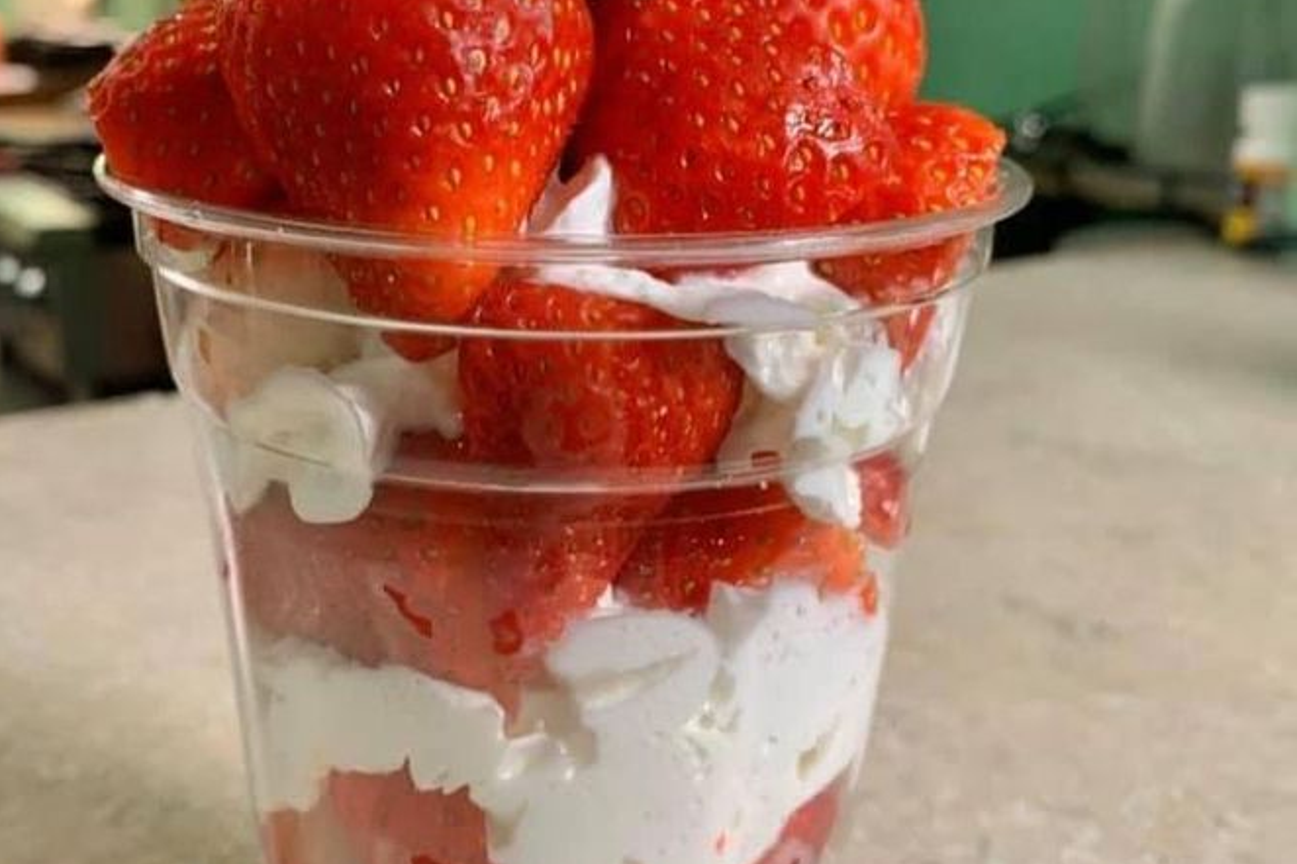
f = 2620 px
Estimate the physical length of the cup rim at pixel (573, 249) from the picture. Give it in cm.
It's about 9.2 cm long.
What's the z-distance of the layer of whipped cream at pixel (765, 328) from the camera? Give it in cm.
Maybe 27.3 cm.
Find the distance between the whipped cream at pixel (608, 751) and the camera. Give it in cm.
The camera is 28.3 cm from the whipped cream at pixel (608, 751).
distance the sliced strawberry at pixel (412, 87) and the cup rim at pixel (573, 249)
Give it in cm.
About 2.4 cm apart.
